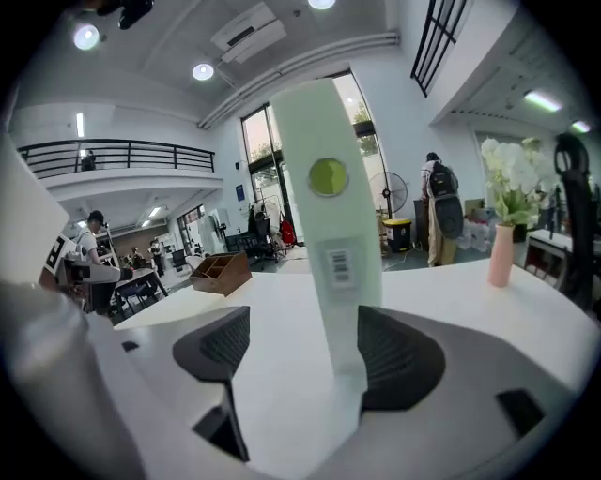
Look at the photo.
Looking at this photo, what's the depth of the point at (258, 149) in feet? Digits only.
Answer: 12.2
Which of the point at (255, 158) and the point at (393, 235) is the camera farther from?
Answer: point at (255, 158)
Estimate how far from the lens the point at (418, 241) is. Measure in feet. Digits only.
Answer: 7.1
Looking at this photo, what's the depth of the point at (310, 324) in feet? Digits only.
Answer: 0.8
